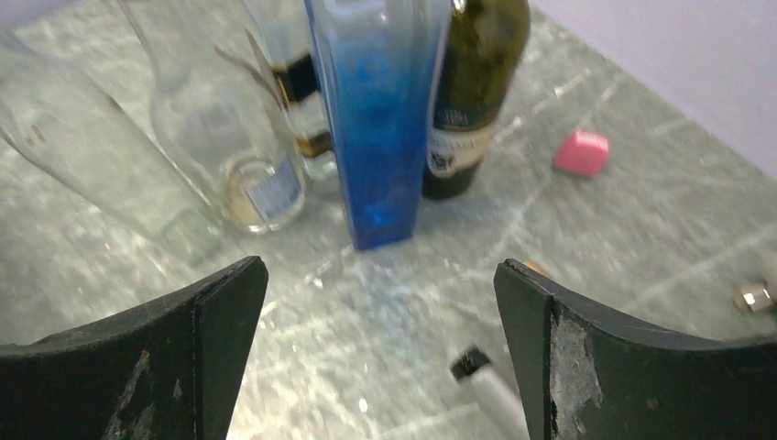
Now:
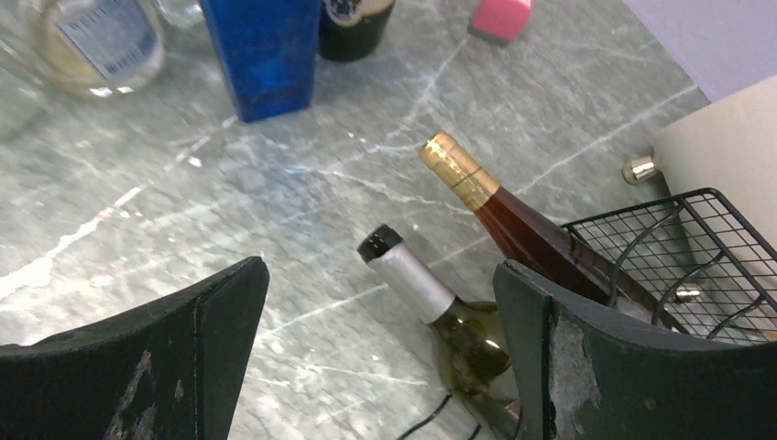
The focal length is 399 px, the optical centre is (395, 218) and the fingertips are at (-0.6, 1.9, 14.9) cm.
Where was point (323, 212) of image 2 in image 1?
[420, 330]
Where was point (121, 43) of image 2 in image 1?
[279, 196]
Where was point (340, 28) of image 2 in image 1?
[438, 179]
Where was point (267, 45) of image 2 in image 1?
[380, 189]
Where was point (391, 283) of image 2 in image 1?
[481, 403]
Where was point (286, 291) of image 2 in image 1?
[383, 402]
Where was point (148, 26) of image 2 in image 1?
[297, 182]
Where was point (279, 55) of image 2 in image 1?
[390, 196]
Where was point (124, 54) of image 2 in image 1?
[279, 204]
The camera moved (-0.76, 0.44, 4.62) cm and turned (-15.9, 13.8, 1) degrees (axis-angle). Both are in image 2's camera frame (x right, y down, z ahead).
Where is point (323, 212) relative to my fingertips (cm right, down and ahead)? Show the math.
Same point in image 1: (420, 330)
Lens distortion: small
With the camera's turn undone = (420, 330) rotated by (15.9, -13.8, -1) degrees = (324, 217)
Shift in y = 217 - 212 = 5 px, too small to triangulate
Estimated depth ≈ 31.6 cm
Right of the camera = (x - centre x) · depth / focal length = (323 - 395) · 31.6 / 399 = -5.7 cm
Down from the camera = (y - centre y) · depth / focal length = (212 - 218) · 31.6 / 399 = -0.5 cm
From the fingertips = (right, down, depth) - fingertips = (-5.7, -0.5, 31.6) - (-0.6, 1.9, 14.9) = (-5.1, -2.4, 16.7) cm
If I closed now, would that point be between the fingertips? no
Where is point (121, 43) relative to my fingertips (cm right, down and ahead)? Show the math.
Same point in image 1: (279, 196)
Lens distortion: small, but the parallax is too slight for a reliable depth
Estimated depth ≈ 25.1 cm
Right of the camera ≈ -17.5 cm
Down from the camera ≈ -11.1 cm
From the fingertips = (right, down, depth) - fingertips = (-17.5, -11.1, 25.1) - (-0.6, 1.9, 14.9) = (-16.9, -13.0, 10.2) cm
If I closed now, would that point be between the fingertips? no
